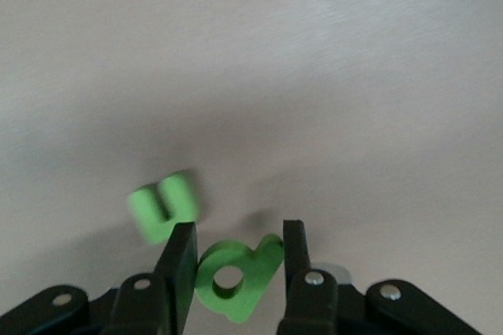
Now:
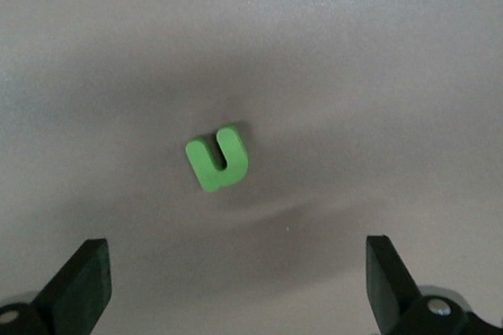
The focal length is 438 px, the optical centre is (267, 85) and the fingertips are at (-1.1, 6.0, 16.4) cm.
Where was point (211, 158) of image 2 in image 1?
[155, 208]
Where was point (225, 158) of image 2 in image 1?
[171, 208]
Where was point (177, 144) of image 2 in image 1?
[122, 195]
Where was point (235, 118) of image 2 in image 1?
[182, 166]
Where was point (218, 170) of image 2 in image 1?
[162, 221]
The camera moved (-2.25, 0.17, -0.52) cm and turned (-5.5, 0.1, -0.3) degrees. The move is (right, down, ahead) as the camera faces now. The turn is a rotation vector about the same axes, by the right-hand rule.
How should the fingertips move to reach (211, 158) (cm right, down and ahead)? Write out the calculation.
In image 1: (155, 208)
Lens distortion: small
Corrected for the turn = (155, 208) rotated by (5.5, -0.1, 0.3) degrees = (156, 163)
Shift in x = 156 - 211 = -55 px
Pixels from centre = 156 - 267 = -111 px
Depth = (focal length * move right - pixels from centre * move ahead) / shift = (438 * (-2.25) - (-111) * (-0.52)) / (-55) = (-985.5 - 57.72) / (-55) = -1043.22 / (-55) = 19.0 cm
Right of the camera = (x - centre x) * depth / focal length = (211 - 267) * 19.0 / 438 = -2.4 cm
Down from the camera = (y - centre y) * depth / focal length = (158 - 85) * 19.0 / 438 = 3.2 cm
Offset = (right, down, depth) - fingertips = (-2.4, 3.2, 19.0) - (-1.1, 6.0, 16.4) = (-1.3, -2.8, 2.6) cm
Is that point where the fingertips would close? no
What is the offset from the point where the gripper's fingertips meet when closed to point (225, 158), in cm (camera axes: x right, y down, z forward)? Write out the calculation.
In image 1: (171, 208)
Lens distortion: small
Corrected for the turn = (171, 208) rotated by (5.5, -0.1, 0.3) degrees = (172, 163)
Shift in x = 172 - 225 = -53 px
Pixels from centre = 172 - 267 = -95 px
Depth = (focal length * move right - pixels from centre * move ahead) / shift = (438 * (-2.25) - (-95) * (-0.52)) / (-53) = (-985.5 - 49.4) / (-53) = -1034.9 / (-53) = 19.5 cm
Right of the camera = (x - centre x) * depth / focal length = (225 - 267) * 19.5 / 438 = -1.9 cm
Down from the camera = (y - centre y) * depth / focal length = (158 - 85) * 19.5 / 438 = 3.2 cm
Offset = (right, down, depth) - fingertips = (-1.9, 3.2, 19.5) - (-1.1, 6.0, 16.4) = (-0.8, -2.8, 3.1) cm
Is that point where the fingertips would close? no
